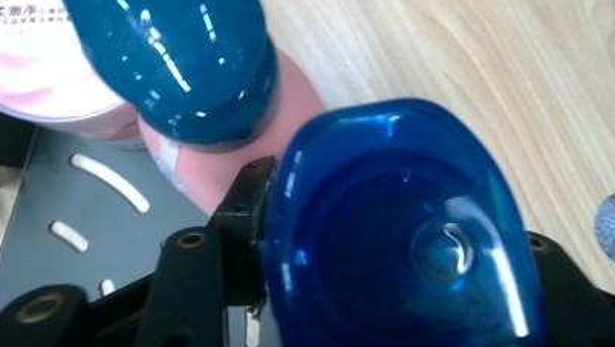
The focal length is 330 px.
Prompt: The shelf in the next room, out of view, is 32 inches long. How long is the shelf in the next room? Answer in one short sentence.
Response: The shelf is 32 inches long.

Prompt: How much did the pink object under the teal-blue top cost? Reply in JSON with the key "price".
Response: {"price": "can't tell from the photo"}

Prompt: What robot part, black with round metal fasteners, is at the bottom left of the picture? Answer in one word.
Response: Gripper

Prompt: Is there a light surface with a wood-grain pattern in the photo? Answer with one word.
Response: Yes

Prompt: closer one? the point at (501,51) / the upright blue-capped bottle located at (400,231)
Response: Going with the upright blue-capped bottle located at (400,231).

